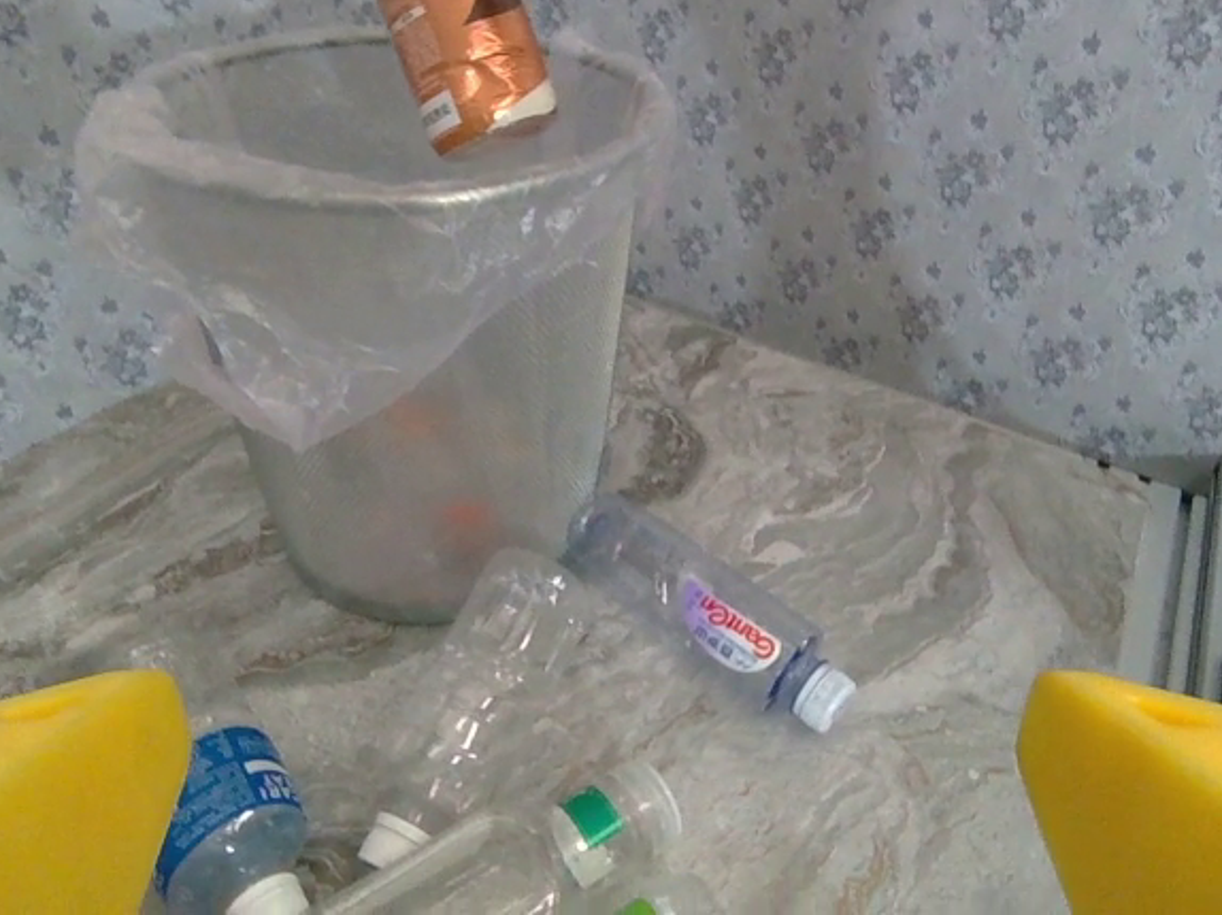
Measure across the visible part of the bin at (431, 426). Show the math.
True size ≈ 34.2 cm
Edges: (343, 604), (381, 40)
Apparent size = √((381 − 343)² + (604 − 40)²) = 565 px
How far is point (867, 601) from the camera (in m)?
0.521
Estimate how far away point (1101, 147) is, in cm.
60.3
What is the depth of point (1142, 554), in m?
0.566
